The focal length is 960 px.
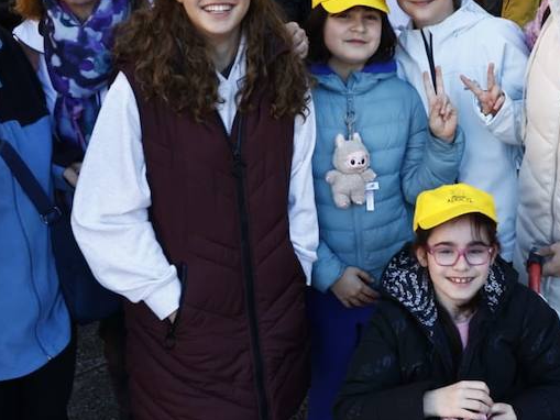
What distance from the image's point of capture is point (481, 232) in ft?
8.35

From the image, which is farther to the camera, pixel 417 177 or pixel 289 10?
pixel 289 10

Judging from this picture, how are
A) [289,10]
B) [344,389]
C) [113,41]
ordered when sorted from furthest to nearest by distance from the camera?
1. [289,10]
2. [113,41]
3. [344,389]

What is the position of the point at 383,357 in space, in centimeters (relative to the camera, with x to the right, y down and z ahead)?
(28, 40, 261)

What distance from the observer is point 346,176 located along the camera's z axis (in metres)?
2.91

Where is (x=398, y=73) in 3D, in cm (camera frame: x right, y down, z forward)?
(38, -44, 303)

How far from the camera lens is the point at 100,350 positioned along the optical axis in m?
4.61

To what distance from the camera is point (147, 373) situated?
294 centimetres

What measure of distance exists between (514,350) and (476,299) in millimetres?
178

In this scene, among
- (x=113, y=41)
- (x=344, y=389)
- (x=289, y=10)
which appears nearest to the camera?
(x=344, y=389)

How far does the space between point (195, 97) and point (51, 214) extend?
599mm

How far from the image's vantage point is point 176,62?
8.57 feet

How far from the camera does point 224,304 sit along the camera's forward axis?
275cm

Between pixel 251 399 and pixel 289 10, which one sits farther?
pixel 289 10

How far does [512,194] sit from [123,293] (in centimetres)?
125

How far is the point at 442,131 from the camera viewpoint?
287cm

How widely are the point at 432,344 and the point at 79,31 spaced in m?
1.50

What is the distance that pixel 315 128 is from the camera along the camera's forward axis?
286cm

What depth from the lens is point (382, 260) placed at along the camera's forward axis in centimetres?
303

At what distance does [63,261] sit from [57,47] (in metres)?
0.68

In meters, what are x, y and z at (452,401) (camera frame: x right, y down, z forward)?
(0.44, 0.49, 2.44)

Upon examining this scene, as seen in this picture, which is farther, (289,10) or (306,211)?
(289,10)

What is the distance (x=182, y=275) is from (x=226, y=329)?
0.20 m
